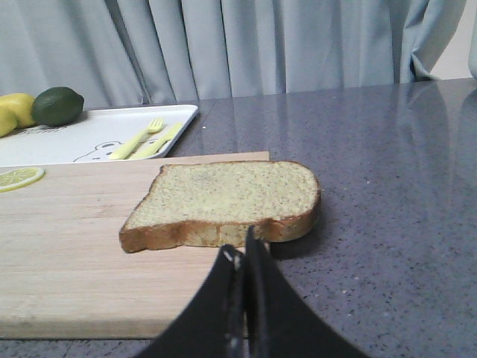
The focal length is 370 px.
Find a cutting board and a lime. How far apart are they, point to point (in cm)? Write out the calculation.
Cutting board: pixel (70, 283), depth ≈ 23.4 cm
Lime: pixel (57, 107), depth ≈ 63.2 cm
Difference in the image plane ≈ 26.9 cm
Depth difference = 63.2 - 23.4 = 39.8 cm
Total distance = √(difference in the image plane² + depth difference²) = √(26.9² + 39.8²) = 48.0 cm
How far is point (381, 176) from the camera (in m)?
0.364
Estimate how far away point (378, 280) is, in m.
0.233
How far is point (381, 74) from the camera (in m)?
0.711
